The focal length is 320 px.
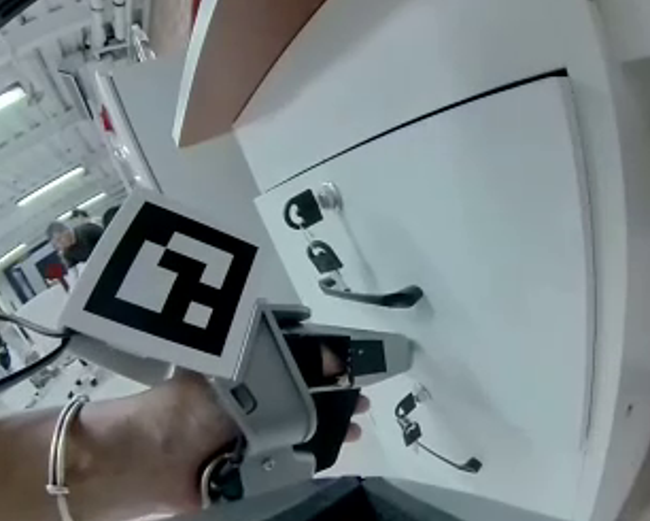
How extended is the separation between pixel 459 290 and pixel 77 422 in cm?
20.6

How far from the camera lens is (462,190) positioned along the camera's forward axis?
0.140 metres

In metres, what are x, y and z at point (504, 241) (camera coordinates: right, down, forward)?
(0.079, -0.011, 0.131)

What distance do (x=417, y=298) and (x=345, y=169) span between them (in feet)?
0.315

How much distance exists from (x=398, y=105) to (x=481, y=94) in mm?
45

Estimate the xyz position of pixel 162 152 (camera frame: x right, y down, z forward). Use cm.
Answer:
(-73.8, -50.9, 141.4)

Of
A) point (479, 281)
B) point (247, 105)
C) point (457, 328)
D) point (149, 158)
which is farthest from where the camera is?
point (149, 158)

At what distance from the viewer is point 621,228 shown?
8.3 centimetres

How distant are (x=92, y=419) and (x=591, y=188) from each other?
226 mm

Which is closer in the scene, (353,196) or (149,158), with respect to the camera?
(353,196)

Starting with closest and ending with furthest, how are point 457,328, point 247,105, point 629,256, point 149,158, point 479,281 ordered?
point 629,256
point 479,281
point 457,328
point 247,105
point 149,158

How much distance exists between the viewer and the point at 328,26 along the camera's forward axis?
0.532ft

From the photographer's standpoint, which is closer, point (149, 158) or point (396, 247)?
point (396, 247)

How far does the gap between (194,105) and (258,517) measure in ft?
0.876

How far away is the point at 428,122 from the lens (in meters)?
0.140

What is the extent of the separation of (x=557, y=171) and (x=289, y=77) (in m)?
0.182

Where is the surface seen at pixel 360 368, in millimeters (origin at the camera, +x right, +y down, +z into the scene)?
(22, 70, 199)

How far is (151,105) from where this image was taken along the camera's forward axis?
1.376 meters

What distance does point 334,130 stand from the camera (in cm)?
20.0

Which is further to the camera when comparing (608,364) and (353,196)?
(353,196)

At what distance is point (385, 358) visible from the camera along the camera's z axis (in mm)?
211

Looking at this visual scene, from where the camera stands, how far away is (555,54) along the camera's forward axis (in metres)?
0.082

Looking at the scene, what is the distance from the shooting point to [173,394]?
14.1 cm
